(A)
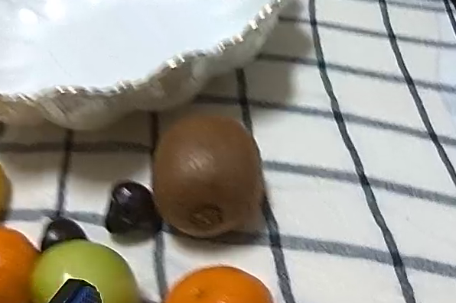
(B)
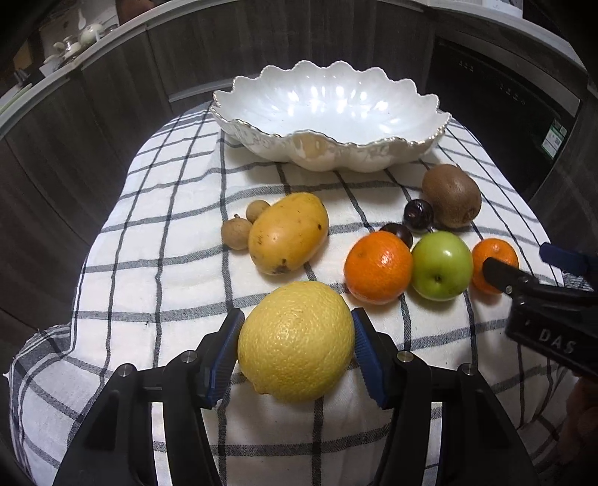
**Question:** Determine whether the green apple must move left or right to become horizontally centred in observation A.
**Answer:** right

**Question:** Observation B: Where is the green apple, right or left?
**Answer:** right

